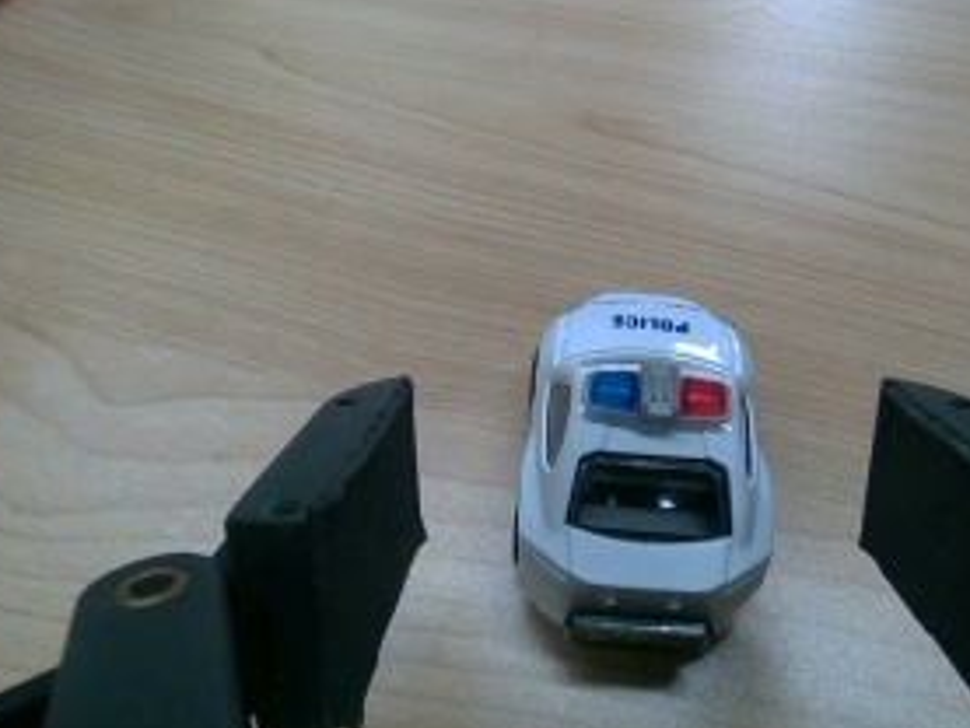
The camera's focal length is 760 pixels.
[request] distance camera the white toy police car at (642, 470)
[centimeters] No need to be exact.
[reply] 11 centimeters
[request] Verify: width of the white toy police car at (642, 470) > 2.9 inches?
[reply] no
